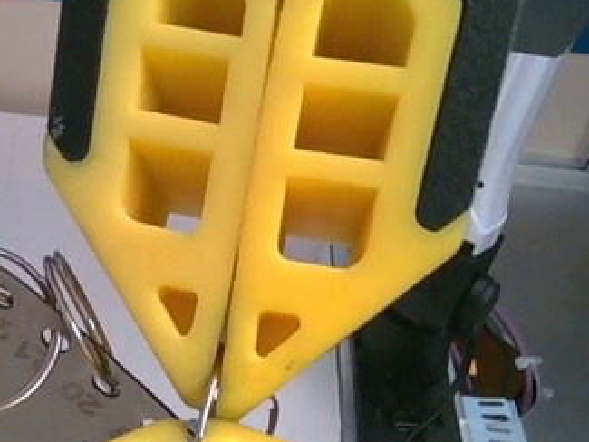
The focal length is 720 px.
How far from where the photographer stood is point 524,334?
24.49 inches

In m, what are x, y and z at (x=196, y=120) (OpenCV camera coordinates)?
(-0.013, -0.013, 0.092)

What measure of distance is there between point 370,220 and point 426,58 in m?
0.019

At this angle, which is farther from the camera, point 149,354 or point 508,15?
point 149,354

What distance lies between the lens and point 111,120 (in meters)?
0.084

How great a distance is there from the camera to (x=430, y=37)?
0.266ft

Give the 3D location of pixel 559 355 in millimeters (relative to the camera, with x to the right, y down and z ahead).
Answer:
(207, 107, 608)

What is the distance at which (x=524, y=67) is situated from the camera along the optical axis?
1.323 ft

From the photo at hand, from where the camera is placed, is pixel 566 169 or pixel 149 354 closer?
pixel 149 354

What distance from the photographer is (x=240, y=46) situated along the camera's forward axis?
0.270 ft

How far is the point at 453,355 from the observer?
1.891ft

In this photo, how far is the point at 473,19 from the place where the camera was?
0.081m

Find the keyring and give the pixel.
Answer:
(211,408)

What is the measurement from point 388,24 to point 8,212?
0.612m

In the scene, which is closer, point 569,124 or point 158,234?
point 158,234

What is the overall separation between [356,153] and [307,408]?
18.01 inches

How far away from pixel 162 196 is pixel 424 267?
35mm

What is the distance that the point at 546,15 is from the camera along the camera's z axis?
12.9 cm
